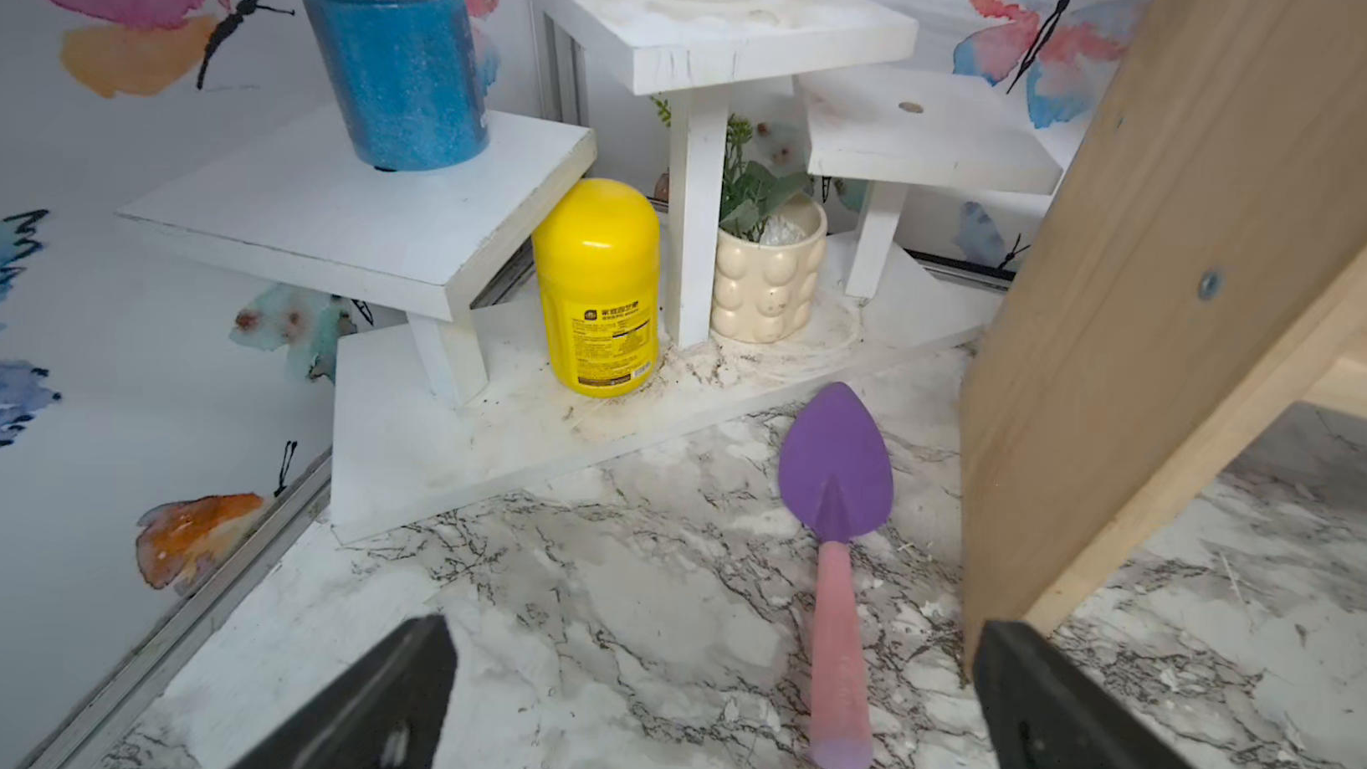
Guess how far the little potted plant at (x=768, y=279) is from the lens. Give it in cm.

About 38.1 cm.

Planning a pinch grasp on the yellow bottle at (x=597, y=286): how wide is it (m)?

About 0.067 m.

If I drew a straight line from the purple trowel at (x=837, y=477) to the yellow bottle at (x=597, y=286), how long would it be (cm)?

About 18.1 cm.

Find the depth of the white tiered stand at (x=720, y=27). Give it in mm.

About 232 mm.

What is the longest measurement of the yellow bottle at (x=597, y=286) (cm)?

About 12.7 cm.

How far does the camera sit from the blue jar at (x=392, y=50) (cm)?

About 23.8 cm.

